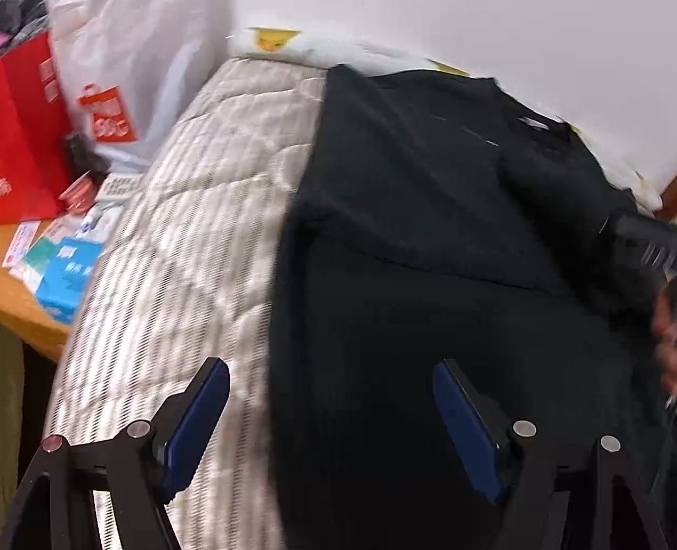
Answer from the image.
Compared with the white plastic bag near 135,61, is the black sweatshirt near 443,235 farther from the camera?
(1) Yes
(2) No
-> 2
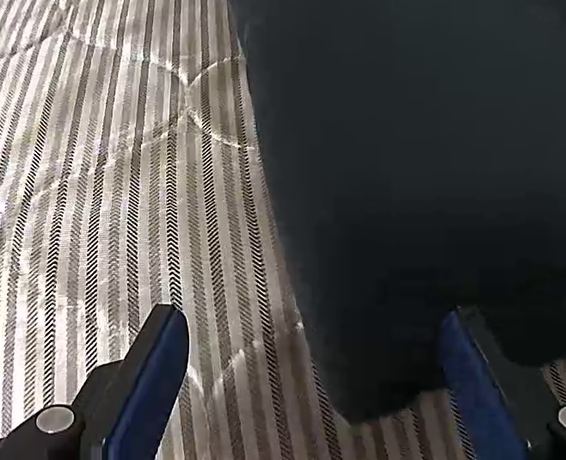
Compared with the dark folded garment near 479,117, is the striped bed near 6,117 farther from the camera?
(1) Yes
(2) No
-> 1
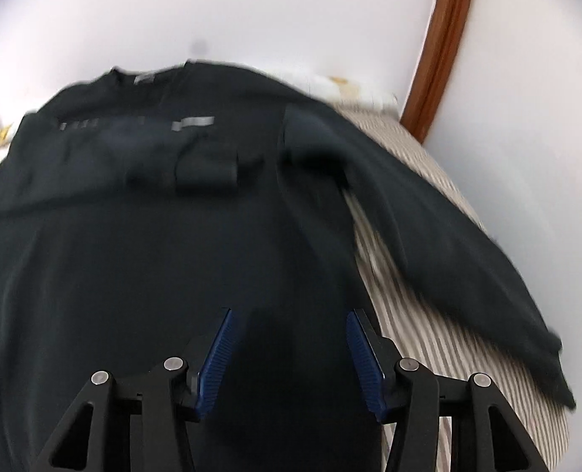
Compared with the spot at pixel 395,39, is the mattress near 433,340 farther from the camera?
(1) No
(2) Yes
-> 1
